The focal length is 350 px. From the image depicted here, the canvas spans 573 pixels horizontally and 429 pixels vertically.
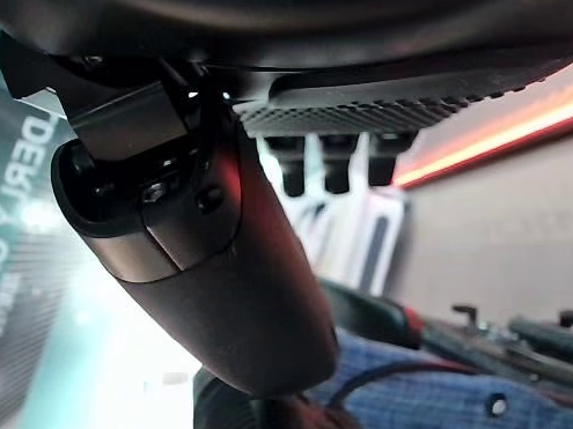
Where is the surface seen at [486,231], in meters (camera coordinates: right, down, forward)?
(0.589, 0.053, 1.022)

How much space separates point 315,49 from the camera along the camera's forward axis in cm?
5.2

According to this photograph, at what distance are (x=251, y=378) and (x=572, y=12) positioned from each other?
0.09 metres

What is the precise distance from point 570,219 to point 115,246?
3.259 feet

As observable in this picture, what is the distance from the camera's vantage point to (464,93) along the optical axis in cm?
6.2

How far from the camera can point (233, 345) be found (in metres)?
0.07

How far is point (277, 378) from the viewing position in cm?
7.9

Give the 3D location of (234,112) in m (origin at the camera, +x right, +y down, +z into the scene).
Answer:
(-0.010, -0.019, 0.068)

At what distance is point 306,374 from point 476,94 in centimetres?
6.8

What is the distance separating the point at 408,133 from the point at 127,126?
0.07 metres

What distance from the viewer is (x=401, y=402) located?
0.18 m

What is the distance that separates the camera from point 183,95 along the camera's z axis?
59 millimetres

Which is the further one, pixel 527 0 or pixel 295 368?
pixel 295 368

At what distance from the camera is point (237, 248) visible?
0.06 metres

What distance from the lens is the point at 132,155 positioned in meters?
0.06

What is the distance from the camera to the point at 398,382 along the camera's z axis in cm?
18.4

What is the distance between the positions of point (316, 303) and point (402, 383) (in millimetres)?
139

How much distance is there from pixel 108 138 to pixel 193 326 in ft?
0.12

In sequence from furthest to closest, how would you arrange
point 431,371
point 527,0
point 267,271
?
1. point 431,371
2. point 267,271
3. point 527,0

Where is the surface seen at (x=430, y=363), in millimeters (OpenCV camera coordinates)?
(81, 85, 191)

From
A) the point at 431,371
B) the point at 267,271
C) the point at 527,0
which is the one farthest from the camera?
the point at 431,371

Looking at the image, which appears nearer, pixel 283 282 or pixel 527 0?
pixel 527 0

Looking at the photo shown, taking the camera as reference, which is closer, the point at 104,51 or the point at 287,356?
the point at 104,51
